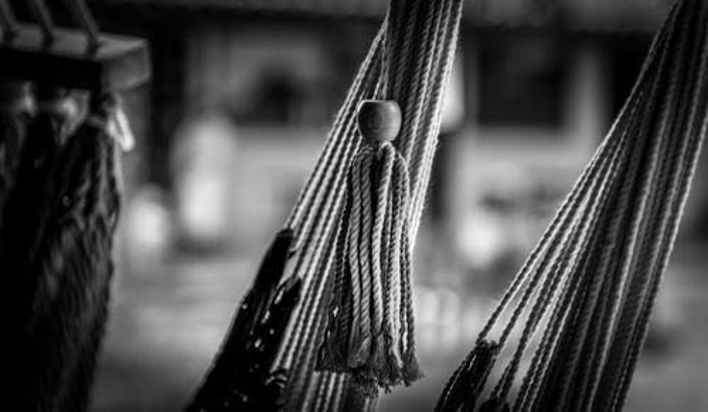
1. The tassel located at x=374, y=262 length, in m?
0.160 m
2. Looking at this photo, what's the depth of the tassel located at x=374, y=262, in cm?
79.0 cm
